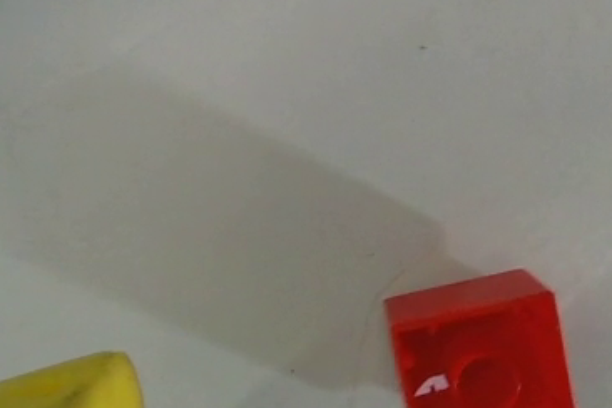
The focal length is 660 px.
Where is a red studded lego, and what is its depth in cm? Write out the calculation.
Location: (479, 341)
Opposite edges: (404, 392), (563, 356)
Size in pixels = sqrt((563 - 404)^2 + (392 - 356)^2) = 163 px
Actual size ≈ 3.1 cm
Distance from the camera = focal length * actual size / size in pixels = 660 * 3.1 / 163 = 12.6 cm
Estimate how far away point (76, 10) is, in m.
0.136
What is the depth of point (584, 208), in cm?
14.6
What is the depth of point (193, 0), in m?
0.138
